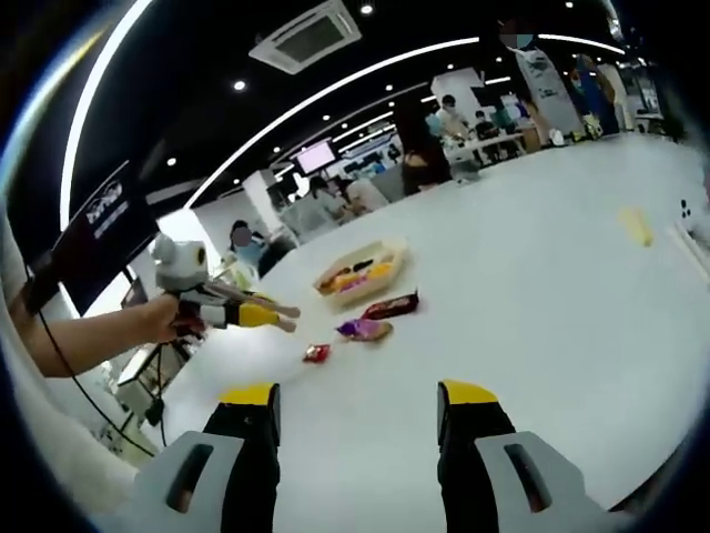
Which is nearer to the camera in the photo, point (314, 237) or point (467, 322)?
point (467, 322)

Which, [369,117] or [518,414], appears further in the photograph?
[369,117]

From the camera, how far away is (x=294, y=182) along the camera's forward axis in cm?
371.4

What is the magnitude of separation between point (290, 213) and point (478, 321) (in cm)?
200.5

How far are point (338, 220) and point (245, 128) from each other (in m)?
3.18

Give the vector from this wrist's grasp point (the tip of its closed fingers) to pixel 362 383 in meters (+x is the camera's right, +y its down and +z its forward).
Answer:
(-0.008, 0.065, 0.114)

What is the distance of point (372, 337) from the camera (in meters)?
0.29

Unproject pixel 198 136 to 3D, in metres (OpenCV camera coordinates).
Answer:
(-2.574, -2.224, 2.597)

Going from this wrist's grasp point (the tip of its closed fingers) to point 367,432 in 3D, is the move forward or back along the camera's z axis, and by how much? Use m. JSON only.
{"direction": "forward", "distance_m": 0.054}

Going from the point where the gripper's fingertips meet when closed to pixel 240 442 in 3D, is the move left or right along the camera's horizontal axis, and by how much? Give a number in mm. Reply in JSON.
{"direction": "left", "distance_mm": 50}

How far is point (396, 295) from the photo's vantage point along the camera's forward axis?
36.9 centimetres

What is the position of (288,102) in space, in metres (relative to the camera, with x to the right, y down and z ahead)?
(-1.231, -3.027, 3.174)

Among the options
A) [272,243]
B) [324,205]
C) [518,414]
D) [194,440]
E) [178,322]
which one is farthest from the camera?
[272,243]

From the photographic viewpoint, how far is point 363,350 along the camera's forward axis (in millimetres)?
293

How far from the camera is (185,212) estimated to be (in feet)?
13.51

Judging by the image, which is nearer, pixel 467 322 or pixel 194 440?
pixel 194 440

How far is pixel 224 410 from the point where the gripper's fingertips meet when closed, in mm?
86

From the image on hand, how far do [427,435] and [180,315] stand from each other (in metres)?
0.32

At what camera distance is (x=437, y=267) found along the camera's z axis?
0.38m

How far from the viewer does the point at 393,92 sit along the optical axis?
4249 millimetres

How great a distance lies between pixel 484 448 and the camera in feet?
0.15

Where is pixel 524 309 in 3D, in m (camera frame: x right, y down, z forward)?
(0.181, 0.037, 0.210)

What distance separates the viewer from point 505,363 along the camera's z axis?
172 mm

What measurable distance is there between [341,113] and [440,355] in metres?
5.62

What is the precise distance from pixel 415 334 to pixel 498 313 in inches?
4.04

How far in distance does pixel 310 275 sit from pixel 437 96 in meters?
5.77

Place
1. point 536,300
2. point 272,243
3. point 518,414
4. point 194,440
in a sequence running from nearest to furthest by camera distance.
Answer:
point 194,440 → point 518,414 → point 536,300 → point 272,243
